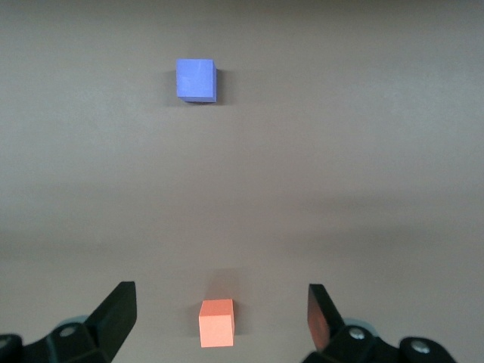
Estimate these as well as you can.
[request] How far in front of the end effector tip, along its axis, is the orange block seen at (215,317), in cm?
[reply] Roughly 35.3 cm
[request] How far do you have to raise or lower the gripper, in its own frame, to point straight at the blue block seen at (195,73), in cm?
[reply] 19.9 cm up
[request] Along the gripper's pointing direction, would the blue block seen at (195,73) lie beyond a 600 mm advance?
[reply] No
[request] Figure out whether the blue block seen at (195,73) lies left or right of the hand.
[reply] Left
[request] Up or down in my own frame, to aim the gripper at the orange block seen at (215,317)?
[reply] Down
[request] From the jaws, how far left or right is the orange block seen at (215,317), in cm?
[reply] 3.8 cm to the left
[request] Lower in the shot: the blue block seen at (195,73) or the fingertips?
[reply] The fingertips
